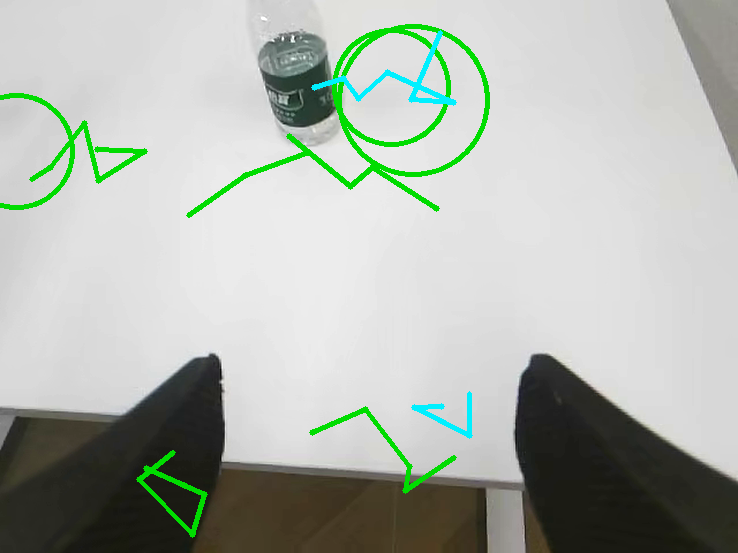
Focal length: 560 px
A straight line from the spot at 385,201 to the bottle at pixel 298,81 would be 121 mm long.
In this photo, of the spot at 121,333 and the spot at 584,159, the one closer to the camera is the spot at 121,333.
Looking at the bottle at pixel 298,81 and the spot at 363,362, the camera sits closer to the spot at 363,362.
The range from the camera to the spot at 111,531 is 72 mm.
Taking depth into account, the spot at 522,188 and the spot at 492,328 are 135 mm apart.
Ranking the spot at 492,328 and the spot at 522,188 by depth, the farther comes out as the spot at 522,188.
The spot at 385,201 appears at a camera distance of 467 mm.
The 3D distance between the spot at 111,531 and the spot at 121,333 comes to 368 mm.
